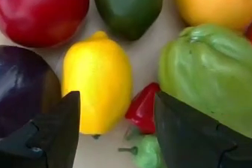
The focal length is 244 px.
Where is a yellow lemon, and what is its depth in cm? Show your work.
Location: (97, 80)
Edges: (78, 42), (117, 122)
Size in the image = sqrt((117 - 78)^2 + (122 - 42)^2) = 89 px
Real size: about 6.0 cm
Distance from the camera = focal length * real size / size in the image = 244 * 6.0 / 89 = 16.4 cm
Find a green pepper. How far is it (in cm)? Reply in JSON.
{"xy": [223, 78], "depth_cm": 12.8}
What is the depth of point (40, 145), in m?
0.060
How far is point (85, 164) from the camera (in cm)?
18.9
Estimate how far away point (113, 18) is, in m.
0.168
